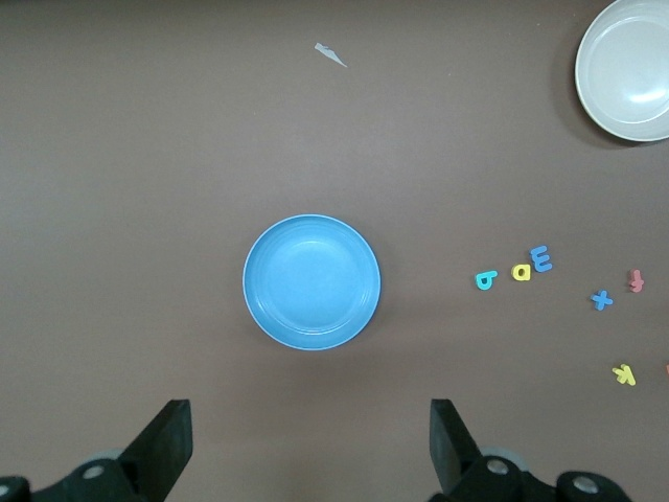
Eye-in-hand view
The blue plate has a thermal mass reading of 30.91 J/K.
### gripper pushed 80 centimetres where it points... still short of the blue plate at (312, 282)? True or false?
False.

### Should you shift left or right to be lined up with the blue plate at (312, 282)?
Left.

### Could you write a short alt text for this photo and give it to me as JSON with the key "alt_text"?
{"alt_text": "A blue plate, part of a white dish and several small colourful letter-like pieces on a grey-brown surface, with two black gripper fingers at the bottom edge."}

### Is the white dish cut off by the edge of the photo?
Yes, on the right side.

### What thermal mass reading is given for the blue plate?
30.91 J/K

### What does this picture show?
It shows a grey-brown surface seen from a gripper's camera, with a blue plate near the middle, a white dish in the top right corner, small colourful letter-like pieces on the right and a scrap of something pale near the top.

